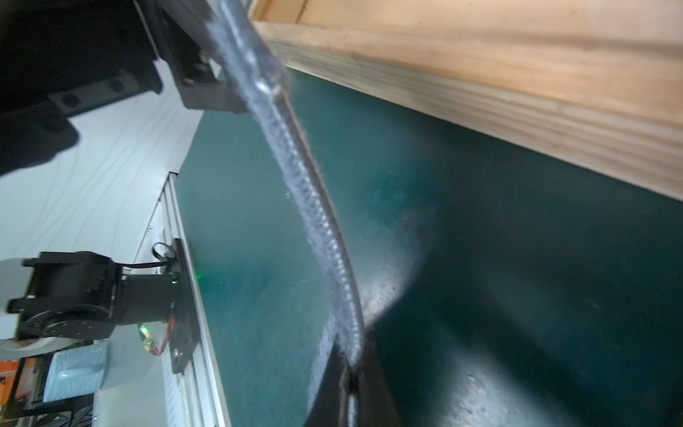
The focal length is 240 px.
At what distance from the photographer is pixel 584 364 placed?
0.097 metres

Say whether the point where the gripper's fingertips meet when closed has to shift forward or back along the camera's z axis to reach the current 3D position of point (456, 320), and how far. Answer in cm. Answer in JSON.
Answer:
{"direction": "forward", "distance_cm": 3.4}

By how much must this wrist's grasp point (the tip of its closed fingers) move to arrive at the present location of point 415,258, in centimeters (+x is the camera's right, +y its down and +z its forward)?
(4.1, -2.1, 5.5)

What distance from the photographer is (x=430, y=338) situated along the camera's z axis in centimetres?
13.6

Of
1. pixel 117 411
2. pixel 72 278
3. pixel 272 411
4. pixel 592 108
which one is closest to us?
pixel 592 108

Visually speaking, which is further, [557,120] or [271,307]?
[271,307]

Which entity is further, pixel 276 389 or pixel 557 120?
pixel 276 389

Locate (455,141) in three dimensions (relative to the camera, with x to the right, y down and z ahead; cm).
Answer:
(6.6, -3.9, 14.9)

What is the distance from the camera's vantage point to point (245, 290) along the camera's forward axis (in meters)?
0.262

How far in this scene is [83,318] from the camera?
27.2cm

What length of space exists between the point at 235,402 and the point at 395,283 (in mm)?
209

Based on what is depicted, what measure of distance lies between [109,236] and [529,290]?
76.5 cm

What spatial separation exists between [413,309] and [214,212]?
1.073 ft

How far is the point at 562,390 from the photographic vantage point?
0.327 ft

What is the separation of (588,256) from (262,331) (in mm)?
243

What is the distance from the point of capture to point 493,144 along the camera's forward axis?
0.135 m

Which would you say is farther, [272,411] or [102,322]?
[102,322]

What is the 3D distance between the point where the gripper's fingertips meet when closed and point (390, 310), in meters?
0.065

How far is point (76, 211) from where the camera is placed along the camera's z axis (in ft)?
1.623

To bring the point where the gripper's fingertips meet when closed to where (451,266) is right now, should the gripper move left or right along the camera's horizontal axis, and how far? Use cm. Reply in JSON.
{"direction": "right", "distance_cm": 5.7}

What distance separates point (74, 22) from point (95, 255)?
0.322m

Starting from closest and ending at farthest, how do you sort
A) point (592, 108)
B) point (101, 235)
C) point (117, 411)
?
point (592, 108)
point (117, 411)
point (101, 235)

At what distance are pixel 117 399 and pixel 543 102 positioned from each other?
29.52 inches

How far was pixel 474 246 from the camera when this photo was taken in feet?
0.429

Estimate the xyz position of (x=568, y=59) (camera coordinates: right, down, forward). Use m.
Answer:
(0.075, -0.047, 0.082)

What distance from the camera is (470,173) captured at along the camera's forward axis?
0.140 meters

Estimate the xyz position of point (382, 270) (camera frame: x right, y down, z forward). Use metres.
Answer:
(0.023, 0.040, 0.163)
